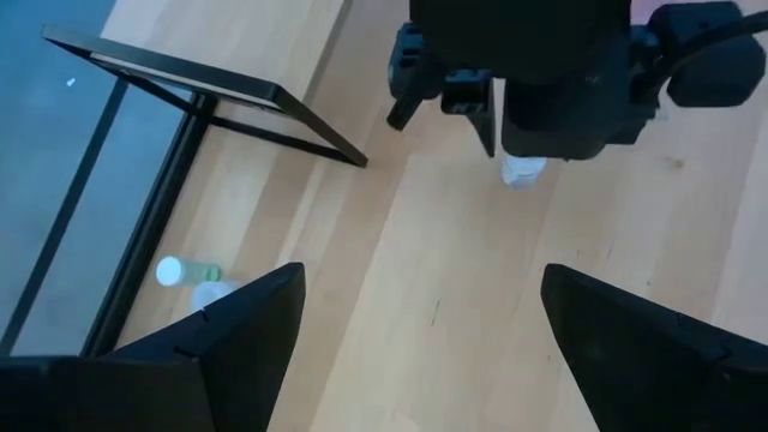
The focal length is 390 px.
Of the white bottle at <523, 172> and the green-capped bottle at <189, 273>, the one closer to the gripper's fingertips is the white bottle.
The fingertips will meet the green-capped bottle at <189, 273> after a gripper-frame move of 200 mm left, 117 mm down and 230 mm forward.
